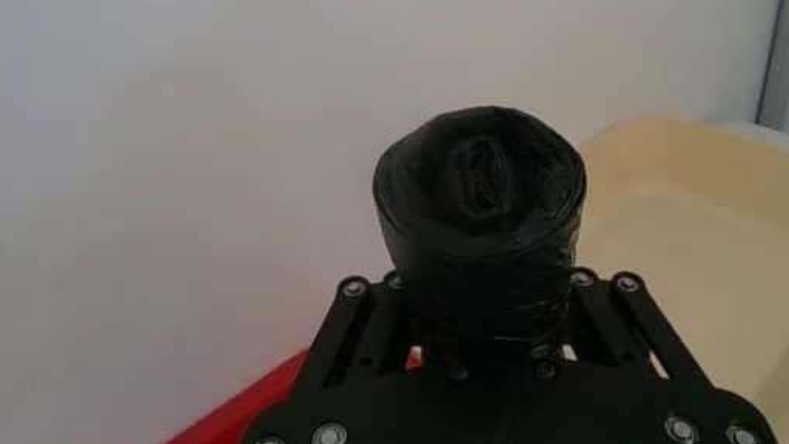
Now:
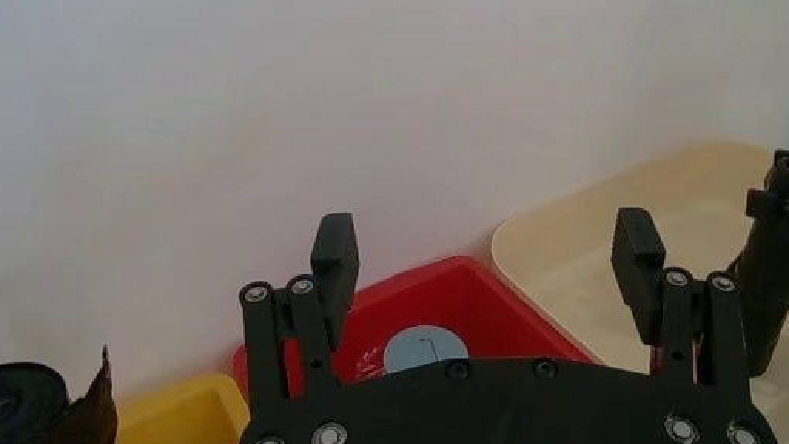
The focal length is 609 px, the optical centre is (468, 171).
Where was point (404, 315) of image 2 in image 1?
hidden
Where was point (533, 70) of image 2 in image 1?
[399, 97]
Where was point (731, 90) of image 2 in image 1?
[646, 63]
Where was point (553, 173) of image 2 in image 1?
hidden
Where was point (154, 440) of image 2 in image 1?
out of view
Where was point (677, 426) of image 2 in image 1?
on the gripper
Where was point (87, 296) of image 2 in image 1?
out of view
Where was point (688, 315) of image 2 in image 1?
on the gripper
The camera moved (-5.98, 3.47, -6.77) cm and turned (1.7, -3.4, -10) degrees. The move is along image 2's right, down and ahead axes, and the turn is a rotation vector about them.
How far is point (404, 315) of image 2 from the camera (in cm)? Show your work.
Match in image 1: hidden, so can't triangulate
Estimated depth ≈ 43.3 cm
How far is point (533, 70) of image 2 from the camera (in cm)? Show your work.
Match in image 1: (399, 97)
Lens distortion: small
Without the rotation = (399, 97) rotated by (-1.7, 3.4, 10) degrees = (448, 108)
Disparity in x = 448 − 533 = -85 px
Pixels from centre = 448 − 468 = -20 px
Depth = (focal length × move right − pixels from centre × move ahead) / disparity = (609 × (-5.98) − (-20) × (-6.77)) / (-85) = (-3641.82 − 135.4) / (-85) = -3777.22 / (-85) = 44.4 cm
